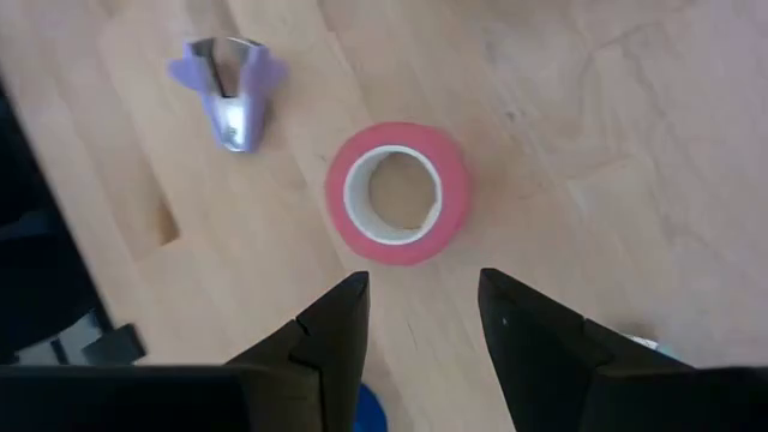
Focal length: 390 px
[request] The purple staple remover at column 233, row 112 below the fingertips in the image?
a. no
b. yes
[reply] a
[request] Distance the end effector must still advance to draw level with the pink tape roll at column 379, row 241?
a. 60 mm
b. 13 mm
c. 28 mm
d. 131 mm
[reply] a
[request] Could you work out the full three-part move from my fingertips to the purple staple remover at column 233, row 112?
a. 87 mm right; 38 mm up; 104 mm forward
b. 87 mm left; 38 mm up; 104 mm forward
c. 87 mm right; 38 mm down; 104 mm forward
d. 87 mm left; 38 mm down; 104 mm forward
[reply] b
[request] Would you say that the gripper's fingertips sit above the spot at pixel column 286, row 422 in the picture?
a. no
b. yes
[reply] b
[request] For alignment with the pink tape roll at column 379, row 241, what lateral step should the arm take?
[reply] 13 mm left
